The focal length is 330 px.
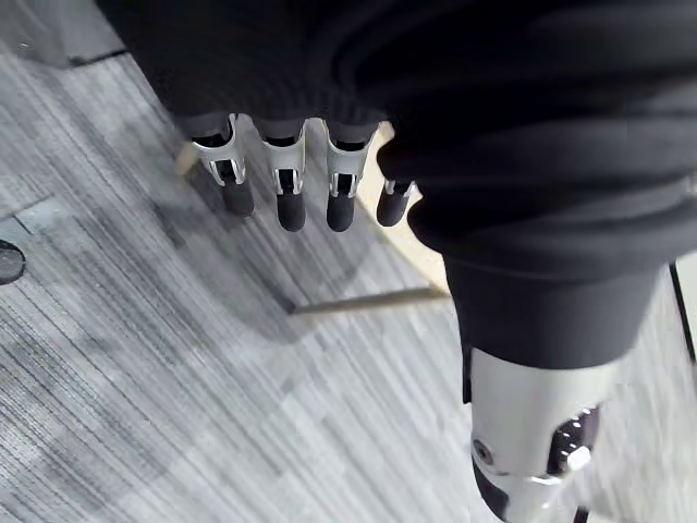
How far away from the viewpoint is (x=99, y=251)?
472 millimetres

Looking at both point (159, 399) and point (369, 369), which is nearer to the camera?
point (159, 399)

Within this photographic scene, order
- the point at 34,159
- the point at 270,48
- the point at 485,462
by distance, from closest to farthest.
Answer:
the point at 270,48, the point at 485,462, the point at 34,159

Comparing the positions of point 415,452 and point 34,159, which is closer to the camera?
point 34,159

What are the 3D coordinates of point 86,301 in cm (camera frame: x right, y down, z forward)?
(-37.6, 4.0, 46.0)

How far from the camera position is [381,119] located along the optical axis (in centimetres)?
8.5

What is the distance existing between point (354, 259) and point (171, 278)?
0.358m

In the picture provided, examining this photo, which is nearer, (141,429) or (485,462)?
(485,462)

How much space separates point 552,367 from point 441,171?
45 mm

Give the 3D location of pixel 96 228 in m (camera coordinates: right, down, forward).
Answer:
(-0.371, -0.063, 0.471)

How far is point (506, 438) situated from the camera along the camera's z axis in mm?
81

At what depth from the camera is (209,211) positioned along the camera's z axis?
0.563 metres

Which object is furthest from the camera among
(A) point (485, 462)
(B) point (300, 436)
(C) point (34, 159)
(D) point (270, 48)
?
(B) point (300, 436)

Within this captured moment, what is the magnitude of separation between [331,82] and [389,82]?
0.071 feet

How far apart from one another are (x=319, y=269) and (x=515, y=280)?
2.056ft

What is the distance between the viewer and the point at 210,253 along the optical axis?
1.830ft

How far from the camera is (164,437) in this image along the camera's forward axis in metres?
0.497

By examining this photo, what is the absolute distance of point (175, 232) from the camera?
1.740 ft

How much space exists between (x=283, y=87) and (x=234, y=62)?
0.011 m

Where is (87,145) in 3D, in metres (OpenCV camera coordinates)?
(-0.384, -0.181, 0.470)

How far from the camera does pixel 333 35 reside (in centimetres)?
6.1

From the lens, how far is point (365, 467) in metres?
0.706

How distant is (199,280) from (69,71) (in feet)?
1.121
